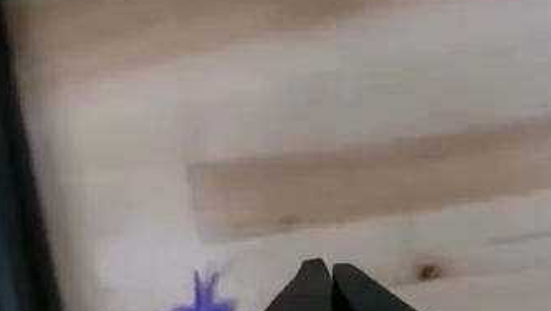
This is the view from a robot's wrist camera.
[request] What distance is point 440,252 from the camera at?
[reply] 146 mm
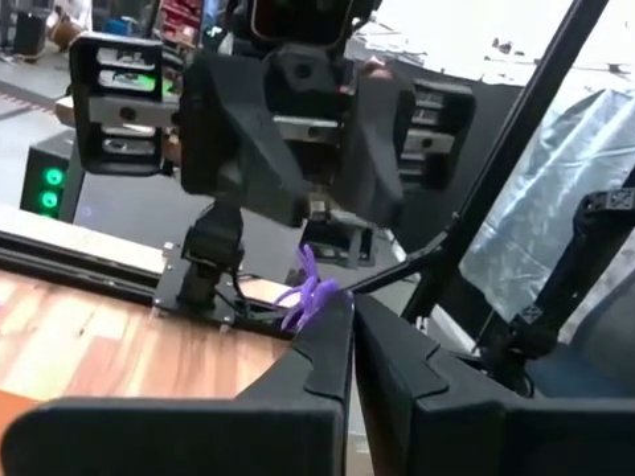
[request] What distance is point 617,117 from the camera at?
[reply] 2212 mm
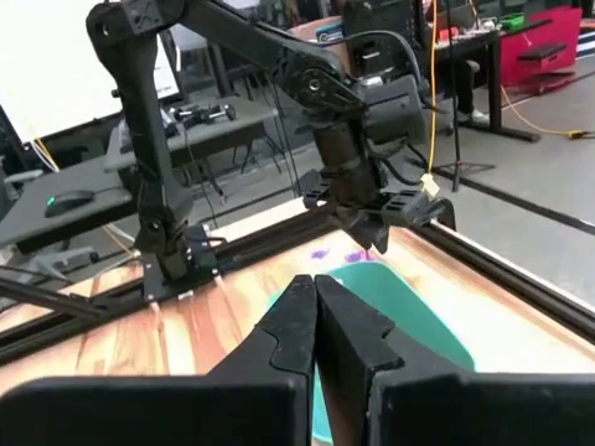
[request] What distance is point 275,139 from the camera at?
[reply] 3655 mm
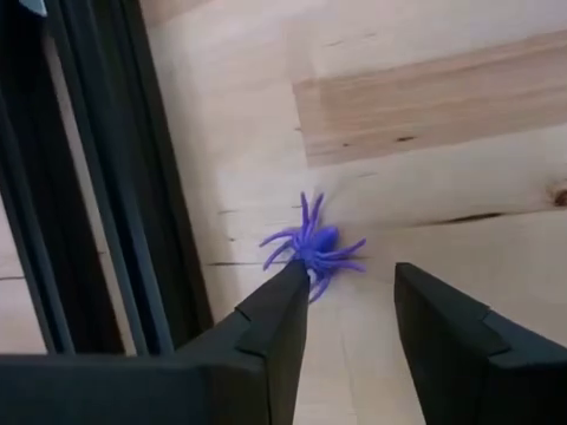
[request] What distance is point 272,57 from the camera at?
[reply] 112 mm
